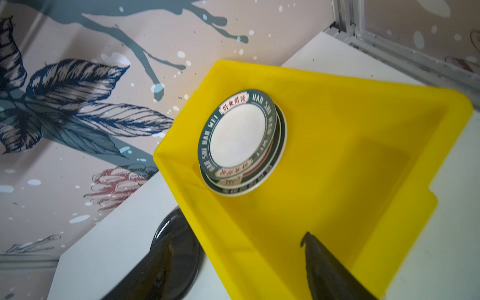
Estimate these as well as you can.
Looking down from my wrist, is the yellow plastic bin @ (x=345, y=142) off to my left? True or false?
false
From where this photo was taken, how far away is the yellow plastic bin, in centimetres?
24.4
